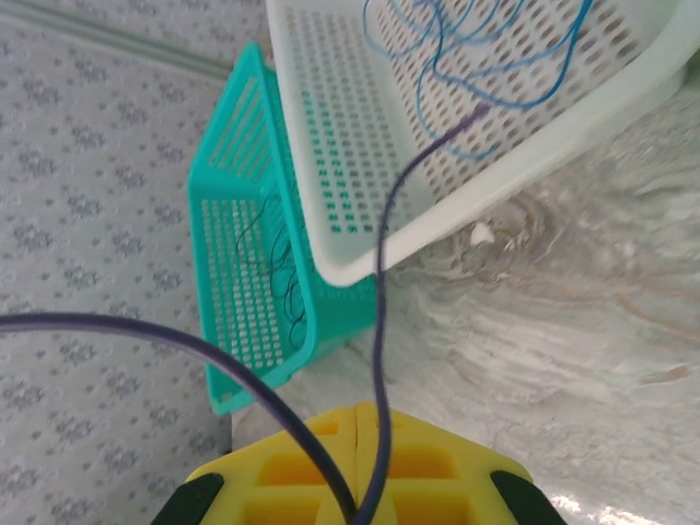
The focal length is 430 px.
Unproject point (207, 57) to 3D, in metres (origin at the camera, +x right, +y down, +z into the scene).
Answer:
(-0.274, -0.390, 0.805)

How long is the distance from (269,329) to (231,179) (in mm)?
229

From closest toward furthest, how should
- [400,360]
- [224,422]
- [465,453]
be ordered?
[465,453] < [400,360] < [224,422]

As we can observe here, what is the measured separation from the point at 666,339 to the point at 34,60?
87.5 centimetres

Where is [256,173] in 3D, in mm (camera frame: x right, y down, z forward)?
(-138, -130, 621)

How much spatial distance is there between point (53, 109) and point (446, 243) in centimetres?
67.6

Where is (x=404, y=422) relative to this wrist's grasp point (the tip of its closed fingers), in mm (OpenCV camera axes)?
(9, -5, -13)

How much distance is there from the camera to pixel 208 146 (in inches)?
22.42

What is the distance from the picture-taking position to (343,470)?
0.212ft

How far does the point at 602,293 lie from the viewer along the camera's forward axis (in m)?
0.256

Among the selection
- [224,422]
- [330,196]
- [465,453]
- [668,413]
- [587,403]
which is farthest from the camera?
[224,422]

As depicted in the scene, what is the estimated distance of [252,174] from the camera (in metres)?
0.623

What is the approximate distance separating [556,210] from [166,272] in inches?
25.84

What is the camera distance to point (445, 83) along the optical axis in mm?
355

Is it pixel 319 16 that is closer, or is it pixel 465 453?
pixel 465 453

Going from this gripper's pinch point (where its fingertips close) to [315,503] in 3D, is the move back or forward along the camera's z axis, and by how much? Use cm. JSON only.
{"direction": "back", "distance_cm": 3.5}

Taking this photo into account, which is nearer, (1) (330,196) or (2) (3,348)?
(1) (330,196)

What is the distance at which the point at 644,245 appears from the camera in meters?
0.239

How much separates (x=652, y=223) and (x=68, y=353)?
2.450ft

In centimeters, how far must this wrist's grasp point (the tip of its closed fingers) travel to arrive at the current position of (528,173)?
14.1

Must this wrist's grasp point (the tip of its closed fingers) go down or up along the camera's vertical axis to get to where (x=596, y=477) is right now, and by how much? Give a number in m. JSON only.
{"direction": "down", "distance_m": 0.093}

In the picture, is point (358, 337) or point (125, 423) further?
point (125, 423)

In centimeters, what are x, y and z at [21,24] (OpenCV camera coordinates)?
(-51.1, -36.9, 65.7)

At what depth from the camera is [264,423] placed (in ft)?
2.036

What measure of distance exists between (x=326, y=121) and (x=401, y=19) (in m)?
0.132

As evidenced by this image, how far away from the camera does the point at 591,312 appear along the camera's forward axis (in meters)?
0.261

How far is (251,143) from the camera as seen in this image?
571 millimetres
